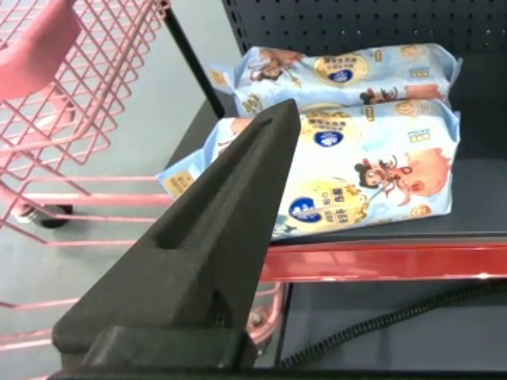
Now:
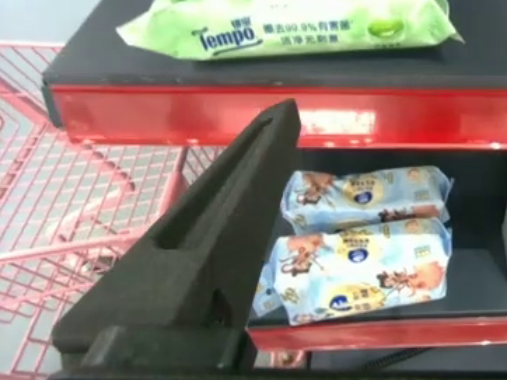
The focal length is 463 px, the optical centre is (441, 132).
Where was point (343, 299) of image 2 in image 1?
[309, 203]
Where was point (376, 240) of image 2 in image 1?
[355, 123]
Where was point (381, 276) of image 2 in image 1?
[361, 168]
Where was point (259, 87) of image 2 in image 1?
out of view
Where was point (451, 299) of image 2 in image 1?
[458, 216]
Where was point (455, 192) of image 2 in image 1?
[463, 96]
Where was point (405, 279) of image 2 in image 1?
[395, 175]
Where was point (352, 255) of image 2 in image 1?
[320, 138]
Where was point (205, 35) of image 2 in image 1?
out of view
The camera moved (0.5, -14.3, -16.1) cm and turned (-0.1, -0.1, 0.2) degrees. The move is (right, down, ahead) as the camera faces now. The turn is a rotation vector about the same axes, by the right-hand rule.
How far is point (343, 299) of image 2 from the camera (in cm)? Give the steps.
Match in image 1: (309, 203)
Lens distortion: small
Without the rotation = (309, 203) rotated by (0.1, 0.1, -0.2) degrees = (310, 203)
Disparity in y = 203 - 299 = -96 px
Pixels from centre = 203 - 132 = 71 px
Depth = (focal length * move down - pixels from centre * move ahead) / disparity = (463 * (-14.3) - 71 * (-16.1)) / (-96) = (-6620.9 - (-1143.1)) / (-96) = -5477.8 / (-96) = 57.1 cm
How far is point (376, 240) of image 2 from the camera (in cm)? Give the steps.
Match in image 1: (355, 123)
Lens distortion: small
Without the rotation = (355, 123) rotated by (0.1, 0.1, -0.2) degrees = (356, 122)
Disparity in y = 122 - 240 = -118 px
Pixels from centre = 122 - 132 = -10 px
Depth = (focal length * move down - pixels from centre * move ahead) / disparity = (463 * (-14.3) - (-10) * (-16.1)) / (-118) = (-6620.9 - 161) / (-118) = -6781.9 / (-118) = 57.5 cm
